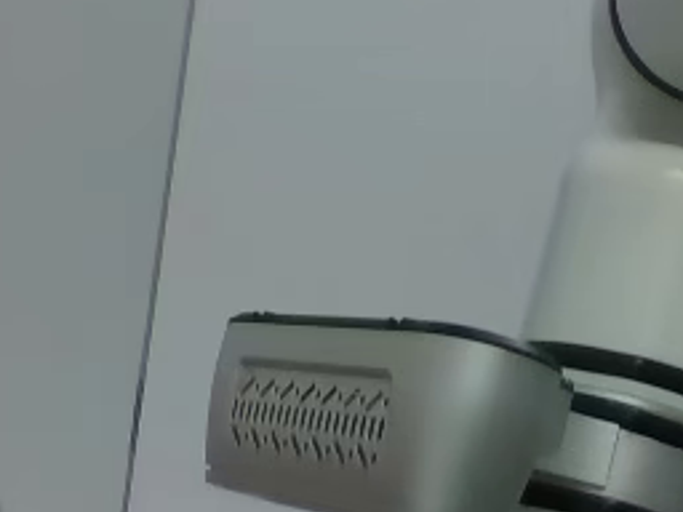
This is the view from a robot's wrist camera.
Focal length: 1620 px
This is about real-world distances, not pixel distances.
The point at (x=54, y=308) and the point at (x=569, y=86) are thirty-one centimetres apart.
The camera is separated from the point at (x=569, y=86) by ninety-one centimetres.
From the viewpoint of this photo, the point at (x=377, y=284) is ninety-three centimetres away.
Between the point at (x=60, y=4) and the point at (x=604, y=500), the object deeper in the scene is the point at (x=60, y=4).
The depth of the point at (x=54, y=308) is eighty-six centimetres.
